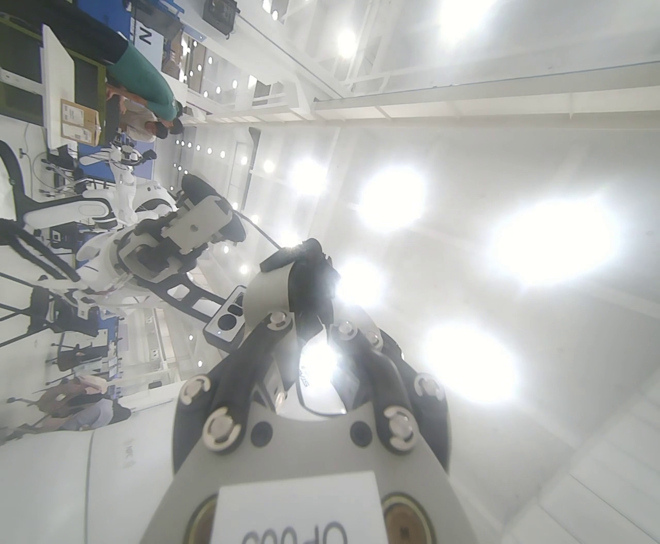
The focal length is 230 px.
**Question:** Which has the lower depth value, the spot at (406,303) or the spot at (517,308)?
1) the spot at (406,303) 2) the spot at (517,308)
**Answer:** 2

**Question:** Which has the lower depth value, the spot at (282,150) or the spot at (518,396)?
1) the spot at (518,396) 2) the spot at (282,150)
**Answer:** 1

**Question:** Which has the lower depth value, the spot at (262,211) or the spot at (331,23)?
1) the spot at (331,23) 2) the spot at (262,211)
**Answer:** 1

**Question:** Determine the distance from the spot at (481,407) to the spot at (331,23).
1) 1020 centimetres 2) 546 centimetres
**Answer:** 2

**Question:** Find the distance between the spot at (481,407) and the camera.
1) 316 centimetres 2) 222 centimetres 3) 155 centimetres 4) 451 centimetres
**Answer:** 2

**Question:** If you measured straight from the spot at (518,396) to the spot at (282,150) with a ruler, what would you get?
1) 1070 centimetres 2) 522 centimetres
**Answer:** 2

**Question:** how far is the spot at (262,211) from the spot at (517,308) in real life
1) 500 centimetres 2) 814 centimetres 3) 308 centimetres
**Answer:** 1

